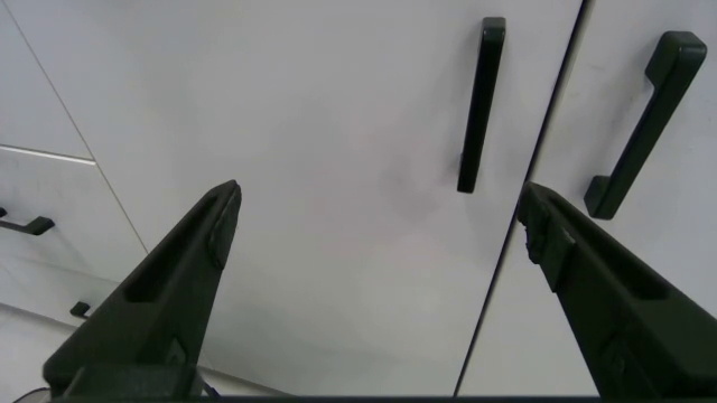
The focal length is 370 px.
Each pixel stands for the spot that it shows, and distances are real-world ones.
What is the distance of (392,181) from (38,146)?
364 mm

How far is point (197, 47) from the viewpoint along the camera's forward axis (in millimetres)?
247

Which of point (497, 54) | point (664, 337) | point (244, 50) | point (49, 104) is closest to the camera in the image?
point (664, 337)

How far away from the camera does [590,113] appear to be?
0.19 meters

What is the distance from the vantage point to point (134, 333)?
66mm

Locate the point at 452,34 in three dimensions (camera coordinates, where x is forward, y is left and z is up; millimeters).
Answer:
(192, -51, 89)

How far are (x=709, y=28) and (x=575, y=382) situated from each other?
0.29 m

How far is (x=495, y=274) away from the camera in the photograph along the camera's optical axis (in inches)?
11.24

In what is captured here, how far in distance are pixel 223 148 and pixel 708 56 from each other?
0.980 feet

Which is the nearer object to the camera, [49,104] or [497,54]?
[497,54]

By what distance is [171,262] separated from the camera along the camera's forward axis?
87mm

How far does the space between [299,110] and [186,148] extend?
0.12 meters

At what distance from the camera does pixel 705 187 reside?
0.642 feet

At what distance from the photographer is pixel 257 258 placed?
370 mm

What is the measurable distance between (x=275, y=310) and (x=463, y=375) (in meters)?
0.21

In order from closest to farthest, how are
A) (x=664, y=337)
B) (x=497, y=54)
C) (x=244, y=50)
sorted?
(x=664, y=337) < (x=497, y=54) < (x=244, y=50)

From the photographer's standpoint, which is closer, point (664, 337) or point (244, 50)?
point (664, 337)

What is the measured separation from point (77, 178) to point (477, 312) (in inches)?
16.49

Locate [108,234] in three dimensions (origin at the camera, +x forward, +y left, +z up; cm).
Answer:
(43.6, 29.6, -4.0)

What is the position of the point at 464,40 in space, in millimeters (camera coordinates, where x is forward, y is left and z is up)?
(192, -58, 85)

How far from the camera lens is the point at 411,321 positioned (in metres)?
0.34

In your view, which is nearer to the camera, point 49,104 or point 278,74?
point 278,74

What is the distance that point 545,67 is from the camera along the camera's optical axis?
18.7 centimetres
